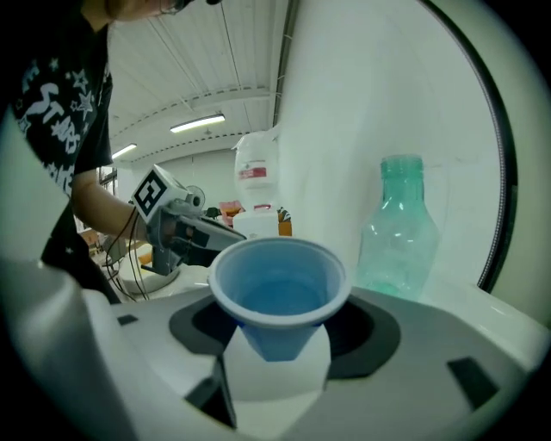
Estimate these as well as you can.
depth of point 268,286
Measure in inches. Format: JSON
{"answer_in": 5}
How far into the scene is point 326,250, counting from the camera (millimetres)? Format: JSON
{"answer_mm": 98}
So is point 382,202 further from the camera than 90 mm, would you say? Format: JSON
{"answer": true}
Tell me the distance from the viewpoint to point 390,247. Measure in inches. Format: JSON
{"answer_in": 6}
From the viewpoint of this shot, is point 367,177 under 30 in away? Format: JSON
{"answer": true}
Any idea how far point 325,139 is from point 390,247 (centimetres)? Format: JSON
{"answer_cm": 64}
